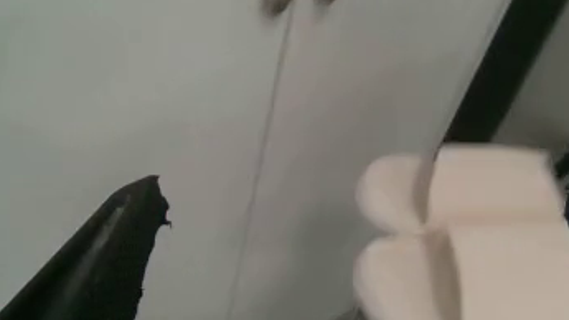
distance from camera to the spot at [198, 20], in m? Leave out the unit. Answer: 0.221
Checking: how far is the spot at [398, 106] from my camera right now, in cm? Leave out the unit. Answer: 38.3
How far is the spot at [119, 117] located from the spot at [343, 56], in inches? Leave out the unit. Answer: 5.5
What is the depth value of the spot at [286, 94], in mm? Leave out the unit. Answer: 283
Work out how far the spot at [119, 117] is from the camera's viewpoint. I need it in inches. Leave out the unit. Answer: 8.4
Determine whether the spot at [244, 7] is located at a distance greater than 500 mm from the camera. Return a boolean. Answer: false
